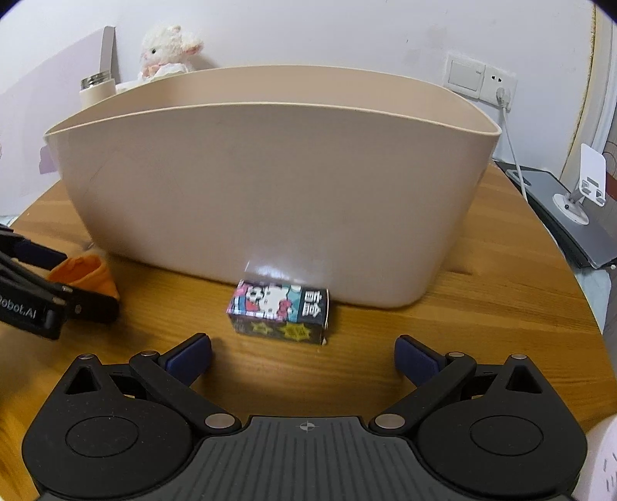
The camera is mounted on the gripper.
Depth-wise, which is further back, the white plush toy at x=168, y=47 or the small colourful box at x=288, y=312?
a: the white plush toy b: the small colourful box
a

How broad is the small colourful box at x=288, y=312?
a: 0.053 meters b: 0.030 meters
b

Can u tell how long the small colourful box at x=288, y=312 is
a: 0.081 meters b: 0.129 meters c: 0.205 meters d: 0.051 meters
d

